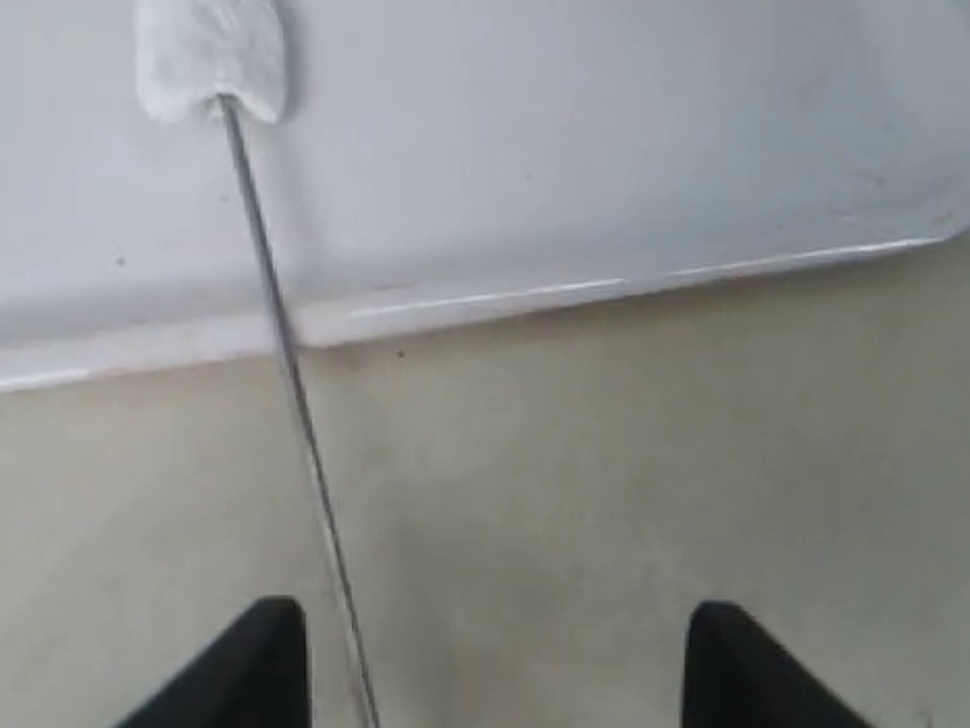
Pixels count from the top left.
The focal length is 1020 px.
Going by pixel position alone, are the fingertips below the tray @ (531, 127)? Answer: Yes.
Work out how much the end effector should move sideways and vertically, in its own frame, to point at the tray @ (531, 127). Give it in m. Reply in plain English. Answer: To line the gripper up with the tray @ (531, 127) in its own frame, it should move 0.006 metres right and 0.053 metres up.
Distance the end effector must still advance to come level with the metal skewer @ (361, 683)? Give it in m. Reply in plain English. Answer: Measured along the approach axis, the fingertips are short of the metal skewer @ (361, 683) by 0.028 metres.
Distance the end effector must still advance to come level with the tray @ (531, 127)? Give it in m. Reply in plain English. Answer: Measured along the approach axis, the fingertips are short of the tray @ (531, 127) by 0.090 metres.
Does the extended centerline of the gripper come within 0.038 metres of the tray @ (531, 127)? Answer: no
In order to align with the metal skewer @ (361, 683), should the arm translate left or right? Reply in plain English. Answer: The metal skewer @ (361, 683) lies to the gripper's left.
